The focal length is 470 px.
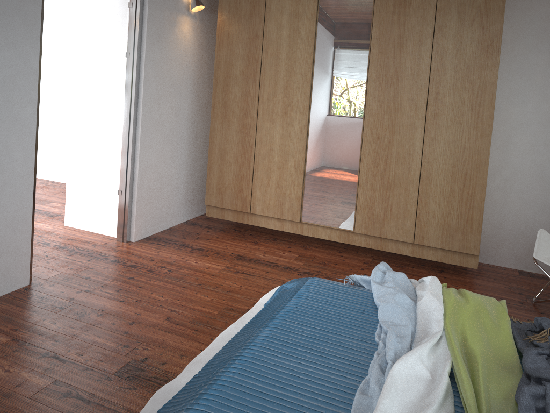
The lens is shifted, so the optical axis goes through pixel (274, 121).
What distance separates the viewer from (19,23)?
2.55 metres

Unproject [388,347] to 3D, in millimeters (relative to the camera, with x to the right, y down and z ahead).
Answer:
(397, 793, 1644)

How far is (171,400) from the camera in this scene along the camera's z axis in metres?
1.53

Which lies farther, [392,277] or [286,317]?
[392,277]

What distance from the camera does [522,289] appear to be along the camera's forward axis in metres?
3.29

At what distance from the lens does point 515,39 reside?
12.0ft

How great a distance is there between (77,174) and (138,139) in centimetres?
69

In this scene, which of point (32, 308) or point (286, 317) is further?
point (32, 308)

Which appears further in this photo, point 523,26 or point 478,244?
point 523,26

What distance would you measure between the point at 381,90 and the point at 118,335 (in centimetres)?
233

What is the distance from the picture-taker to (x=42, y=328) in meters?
2.31

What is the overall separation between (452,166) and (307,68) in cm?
129

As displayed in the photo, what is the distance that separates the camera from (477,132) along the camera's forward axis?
3.23 m

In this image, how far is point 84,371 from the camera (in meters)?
1.99

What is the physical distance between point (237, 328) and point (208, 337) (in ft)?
0.52

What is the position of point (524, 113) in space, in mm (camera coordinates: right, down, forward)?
(1942, -59, 3648)

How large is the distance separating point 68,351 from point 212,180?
79.5 inches

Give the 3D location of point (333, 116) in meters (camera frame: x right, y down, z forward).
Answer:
(0.45, -0.03, 3.63)

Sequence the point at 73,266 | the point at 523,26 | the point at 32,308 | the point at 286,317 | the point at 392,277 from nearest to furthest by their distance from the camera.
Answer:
1. the point at 286,317
2. the point at 392,277
3. the point at 32,308
4. the point at 73,266
5. the point at 523,26

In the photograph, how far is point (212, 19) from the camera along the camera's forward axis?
443 cm

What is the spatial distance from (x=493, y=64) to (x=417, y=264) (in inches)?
63.2

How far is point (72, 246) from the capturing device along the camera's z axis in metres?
3.45

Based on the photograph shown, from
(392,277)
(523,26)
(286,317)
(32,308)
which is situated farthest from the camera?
(523,26)
